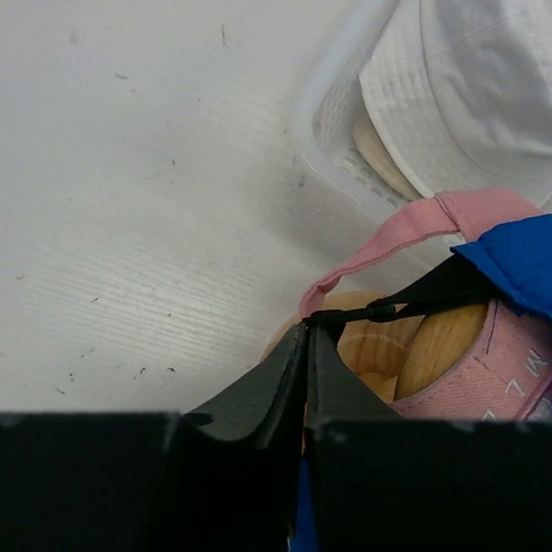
Does the white floppy hat at (485, 91) appear on the right-hand side relative to the gripper? Write 1 for yes and 0 for no. Answer: 1
How far does the hand have to reach forward to get level with the white floppy hat at (485, 91)? Report lengths in m. Answer in a sentence. Answer: I'd say 0.193 metres.
